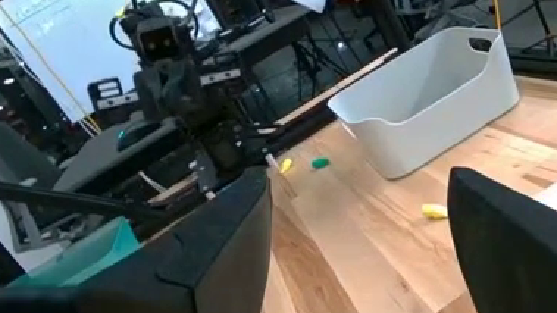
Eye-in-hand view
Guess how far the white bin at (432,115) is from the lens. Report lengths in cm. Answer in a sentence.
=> It's about 49.5 cm away.
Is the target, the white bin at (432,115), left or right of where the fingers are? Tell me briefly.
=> Right, as far as I can tell.
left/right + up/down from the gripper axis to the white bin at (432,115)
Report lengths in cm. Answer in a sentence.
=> Move the gripper 10.3 cm right and 12.8 cm down.
